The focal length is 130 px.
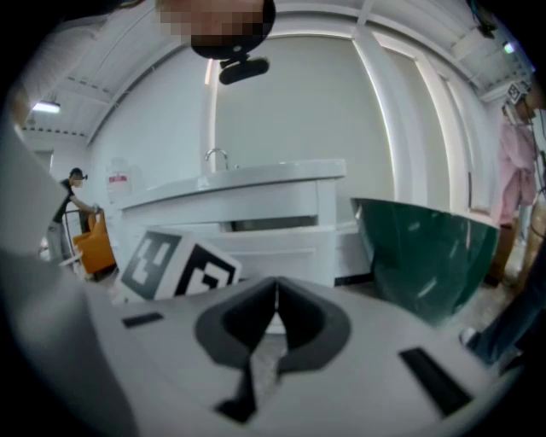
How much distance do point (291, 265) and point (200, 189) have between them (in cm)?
31.6

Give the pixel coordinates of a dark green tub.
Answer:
(426, 248)

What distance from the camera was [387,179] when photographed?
0.85 m

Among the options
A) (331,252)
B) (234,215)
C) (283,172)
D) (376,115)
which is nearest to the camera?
(331,252)

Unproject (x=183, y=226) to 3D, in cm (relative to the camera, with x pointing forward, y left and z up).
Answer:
(38.3, 31.1, -3.6)

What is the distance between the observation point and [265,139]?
3.035 ft

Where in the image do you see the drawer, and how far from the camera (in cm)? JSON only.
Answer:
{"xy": [255, 242], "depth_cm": 21.5}

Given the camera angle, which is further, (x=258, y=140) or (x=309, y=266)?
(x=258, y=140)

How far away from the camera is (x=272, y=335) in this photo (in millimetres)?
429

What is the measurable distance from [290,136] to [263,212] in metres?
0.84

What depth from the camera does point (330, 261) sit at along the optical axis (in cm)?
20.7

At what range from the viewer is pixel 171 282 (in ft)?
0.20

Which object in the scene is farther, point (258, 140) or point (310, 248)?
point (258, 140)

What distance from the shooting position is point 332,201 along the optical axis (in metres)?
0.32

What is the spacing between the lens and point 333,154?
2.894ft

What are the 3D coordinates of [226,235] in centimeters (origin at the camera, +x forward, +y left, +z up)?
(22.2, 8.8, -3.6)

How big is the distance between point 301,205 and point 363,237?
383 mm

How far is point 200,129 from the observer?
0.79 metres

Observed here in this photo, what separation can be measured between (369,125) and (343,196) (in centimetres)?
67.6
